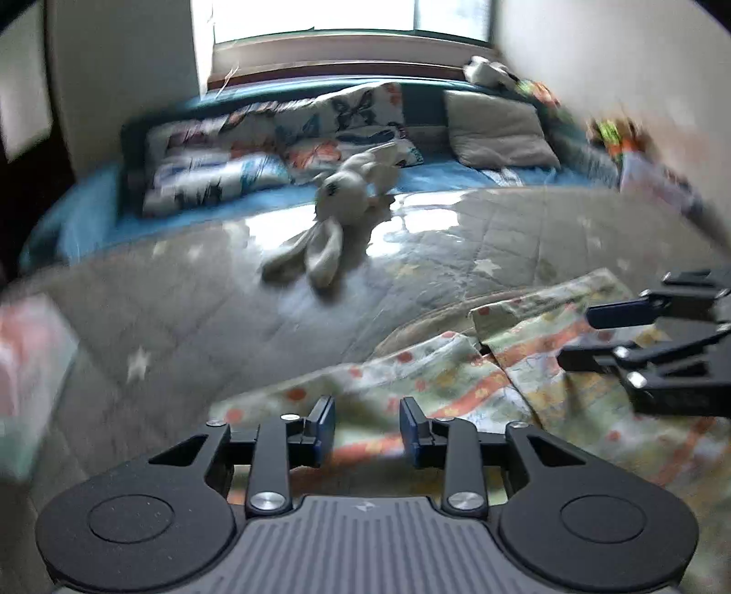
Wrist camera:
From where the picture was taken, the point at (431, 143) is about 149 centimeters away.
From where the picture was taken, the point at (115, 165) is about 104 centimeters away.
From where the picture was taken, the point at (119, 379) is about 18 centimeters away.
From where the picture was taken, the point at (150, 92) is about 105 centimeters away.
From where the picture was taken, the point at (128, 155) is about 109 centimeters away.
